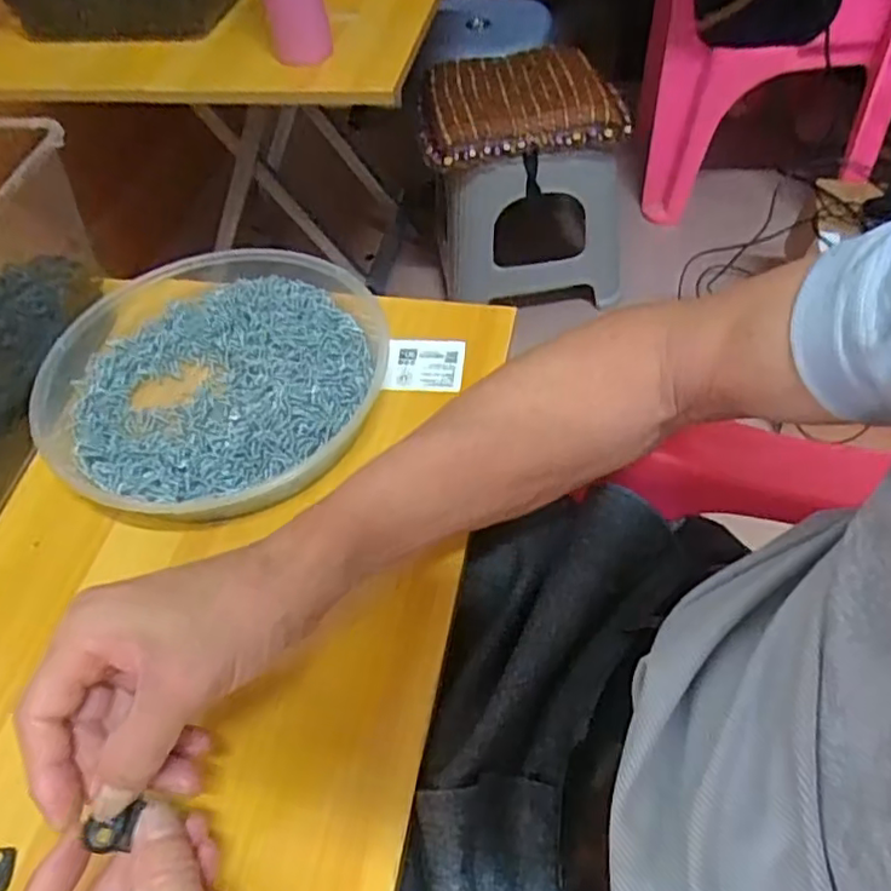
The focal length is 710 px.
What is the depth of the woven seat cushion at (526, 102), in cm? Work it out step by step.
Endpoints: (420, 141), (628, 107)
Physical span ≈ 31.9 cm
Span in the image = √((628 - 420)² + (141 - 107)²) = 211 px
Distance = focal length × physical span / span in the image = 710 × 31.9 / 211 = 107.3 cm
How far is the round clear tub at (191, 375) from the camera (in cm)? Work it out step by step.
Endpoints: (34, 379), (384, 379)
Physical span ≈ 23.7 cm
Span in the image = 384 - 34 = 350 px
Distance = focal length × physical span / span in the image = 710 × 23.7 / 350 = 48.1 cm
